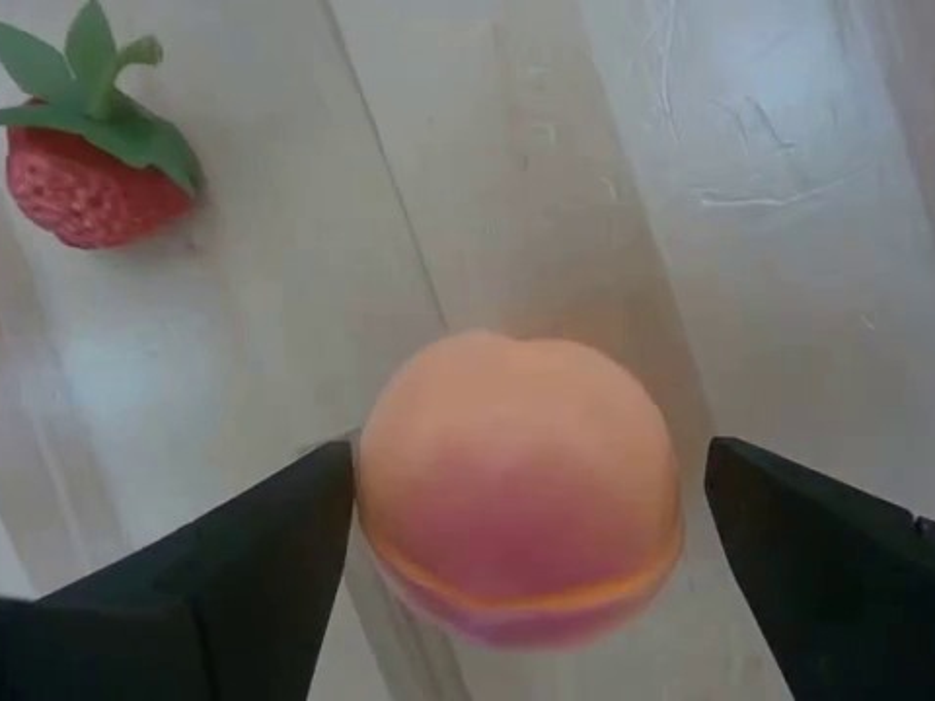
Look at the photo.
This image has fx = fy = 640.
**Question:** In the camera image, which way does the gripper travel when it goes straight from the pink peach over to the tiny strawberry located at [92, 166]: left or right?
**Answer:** Left

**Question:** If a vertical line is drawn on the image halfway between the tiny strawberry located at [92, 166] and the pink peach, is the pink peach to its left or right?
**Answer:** Right

